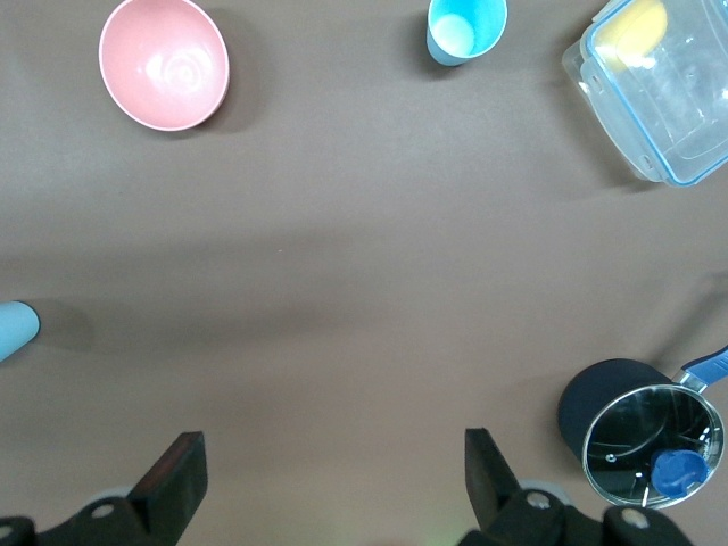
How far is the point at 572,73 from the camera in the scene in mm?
501

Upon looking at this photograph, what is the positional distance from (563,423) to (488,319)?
0.595 feet

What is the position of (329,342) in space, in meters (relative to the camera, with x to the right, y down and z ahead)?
(-0.050, 0.090, 0.584)

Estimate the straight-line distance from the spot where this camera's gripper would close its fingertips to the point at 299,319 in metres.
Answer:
0.420

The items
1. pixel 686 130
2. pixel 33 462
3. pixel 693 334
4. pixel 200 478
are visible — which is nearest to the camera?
pixel 200 478

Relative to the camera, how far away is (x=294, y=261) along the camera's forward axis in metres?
0.558

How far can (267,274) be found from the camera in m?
0.562

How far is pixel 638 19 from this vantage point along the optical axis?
0.445 meters

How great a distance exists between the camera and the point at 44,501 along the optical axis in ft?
2.097

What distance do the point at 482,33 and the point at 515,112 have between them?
0.097 metres

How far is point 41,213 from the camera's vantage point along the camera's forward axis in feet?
1.784

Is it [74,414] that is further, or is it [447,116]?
[74,414]

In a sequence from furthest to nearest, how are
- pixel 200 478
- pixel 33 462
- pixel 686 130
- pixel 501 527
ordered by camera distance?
pixel 33 462 > pixel 686 130 > pixel 200 478 > pixel 501 527

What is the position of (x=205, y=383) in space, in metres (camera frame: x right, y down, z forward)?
(-0.220, 0.149, 0.597)

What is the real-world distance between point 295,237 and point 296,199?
0.153 ft

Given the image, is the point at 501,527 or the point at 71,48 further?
the point at 71,48

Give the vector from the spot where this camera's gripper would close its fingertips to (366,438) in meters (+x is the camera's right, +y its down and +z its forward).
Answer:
(0.011, 0.170, 0.453)

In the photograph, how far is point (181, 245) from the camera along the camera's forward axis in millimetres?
554

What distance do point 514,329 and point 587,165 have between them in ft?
0.731

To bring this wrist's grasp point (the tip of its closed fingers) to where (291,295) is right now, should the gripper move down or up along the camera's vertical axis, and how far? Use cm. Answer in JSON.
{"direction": "up", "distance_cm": 3.3}

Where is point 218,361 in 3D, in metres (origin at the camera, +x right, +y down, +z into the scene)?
(-0.199, 0.116, 0.590)

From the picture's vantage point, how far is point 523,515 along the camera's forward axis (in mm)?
98

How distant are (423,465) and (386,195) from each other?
0.386 metres

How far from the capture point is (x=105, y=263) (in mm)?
559

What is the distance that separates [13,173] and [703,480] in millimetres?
901

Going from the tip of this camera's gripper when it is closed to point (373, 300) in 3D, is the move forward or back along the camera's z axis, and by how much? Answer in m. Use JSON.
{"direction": "forward", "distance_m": 0.407}

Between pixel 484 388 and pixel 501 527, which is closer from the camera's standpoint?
pixel 501 527
